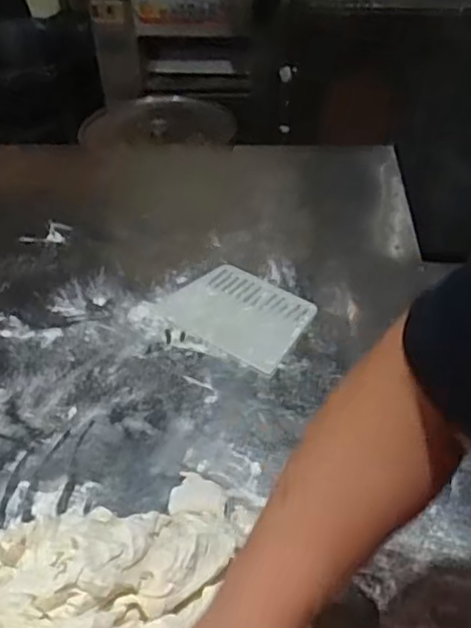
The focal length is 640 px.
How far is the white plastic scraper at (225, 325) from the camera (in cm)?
71.7
